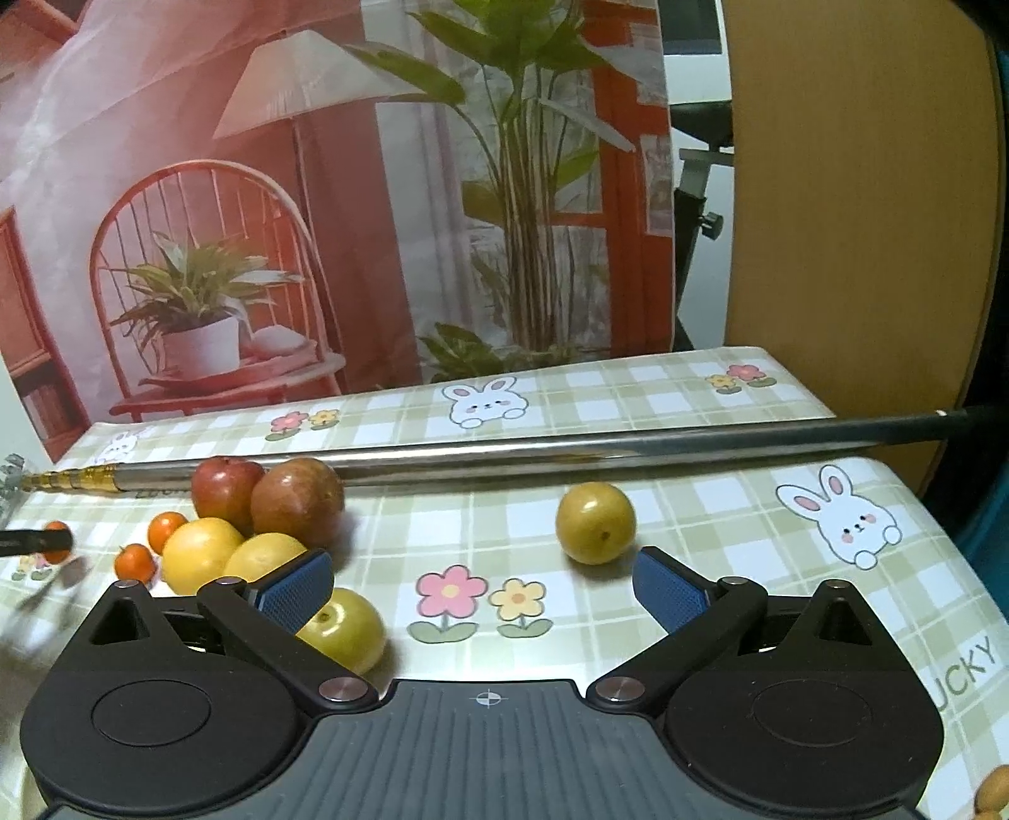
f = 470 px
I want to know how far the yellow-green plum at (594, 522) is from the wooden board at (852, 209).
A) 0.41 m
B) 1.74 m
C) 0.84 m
A)
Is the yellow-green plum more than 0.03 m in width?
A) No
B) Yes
B)
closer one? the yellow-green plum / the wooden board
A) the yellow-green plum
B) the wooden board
A)
